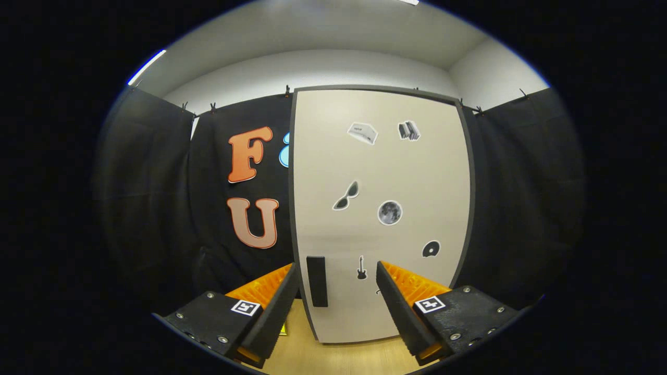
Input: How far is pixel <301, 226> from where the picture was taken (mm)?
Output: Close to 264 millimetres.
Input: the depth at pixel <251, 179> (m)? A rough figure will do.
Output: That's 0.70 metres.
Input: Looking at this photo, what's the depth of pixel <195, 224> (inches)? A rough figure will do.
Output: 26 inches, roughly.
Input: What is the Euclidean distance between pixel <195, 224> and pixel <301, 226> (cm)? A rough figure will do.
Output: Straight line: 82 centimetres.
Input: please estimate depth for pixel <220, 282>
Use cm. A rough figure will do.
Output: The camera is 65 centimetres from pixel <220, 282>.
